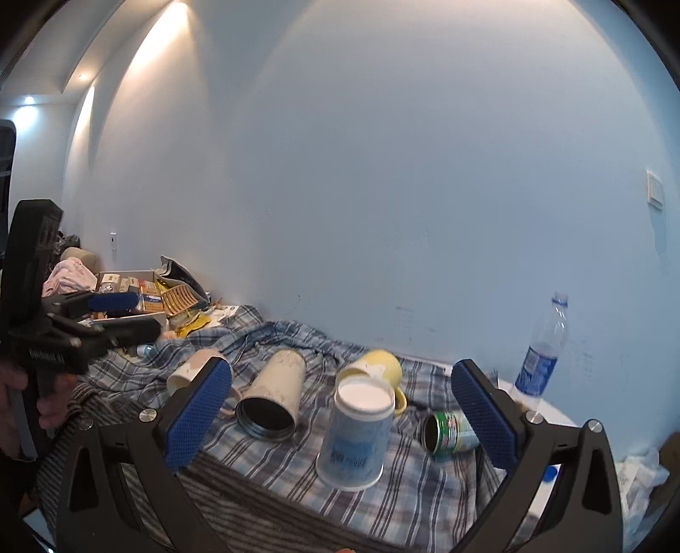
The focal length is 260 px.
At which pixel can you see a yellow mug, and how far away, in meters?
[378, 366], 0.381 meters

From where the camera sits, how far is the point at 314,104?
52.2 cm

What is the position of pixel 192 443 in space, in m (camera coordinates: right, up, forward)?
(-0.049, -0.054, 0.067)

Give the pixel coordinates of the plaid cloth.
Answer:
(425, 502)

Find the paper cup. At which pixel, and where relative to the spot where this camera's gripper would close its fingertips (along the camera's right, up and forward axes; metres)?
[357, 434], offset (0.019, -0.109, 0.092)

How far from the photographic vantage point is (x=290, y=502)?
21.0cm

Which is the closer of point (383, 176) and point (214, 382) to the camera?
point (214, 382)

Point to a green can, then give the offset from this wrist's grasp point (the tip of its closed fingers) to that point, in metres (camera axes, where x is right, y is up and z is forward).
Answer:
(451, 432), offset (0.145, -0.154, 0.144)

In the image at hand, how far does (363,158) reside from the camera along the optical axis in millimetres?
517

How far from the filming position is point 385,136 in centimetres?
49.0

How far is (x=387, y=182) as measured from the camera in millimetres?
513

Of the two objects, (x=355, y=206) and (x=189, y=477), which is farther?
(x=355, y=206)

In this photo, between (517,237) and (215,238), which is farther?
(215,238)

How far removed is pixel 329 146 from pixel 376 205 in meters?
0.18

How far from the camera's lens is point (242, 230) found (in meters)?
0.66

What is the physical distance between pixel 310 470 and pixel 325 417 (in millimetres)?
90

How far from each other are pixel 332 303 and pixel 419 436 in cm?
36.4

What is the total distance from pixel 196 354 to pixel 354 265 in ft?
1.22

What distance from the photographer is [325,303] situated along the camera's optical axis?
24.32 inches

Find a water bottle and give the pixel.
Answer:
(542, 349)

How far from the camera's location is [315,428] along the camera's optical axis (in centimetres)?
33.3

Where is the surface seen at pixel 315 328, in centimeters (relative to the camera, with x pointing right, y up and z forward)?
(-5.2, -11.0, 64.0)
